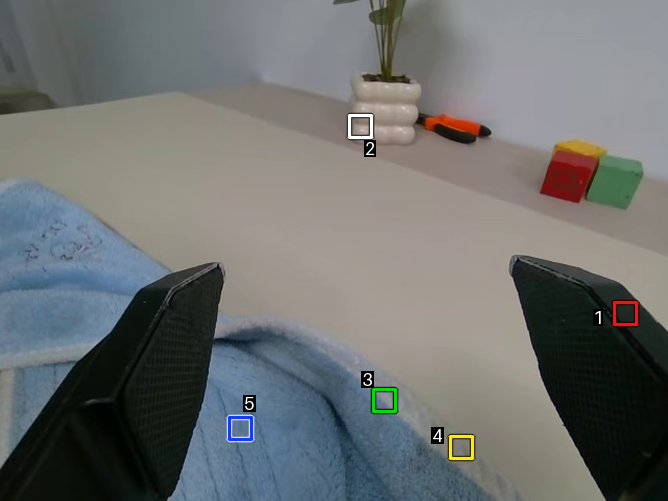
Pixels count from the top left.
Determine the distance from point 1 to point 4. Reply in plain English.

It comes to 106 millimetres.

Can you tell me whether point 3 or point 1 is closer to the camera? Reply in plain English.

Closer: point 1

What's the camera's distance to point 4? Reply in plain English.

Point 4 sits about 153 millimetres away.

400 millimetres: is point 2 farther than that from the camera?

Yes

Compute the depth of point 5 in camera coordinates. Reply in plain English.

Approximately 181 millimetres.

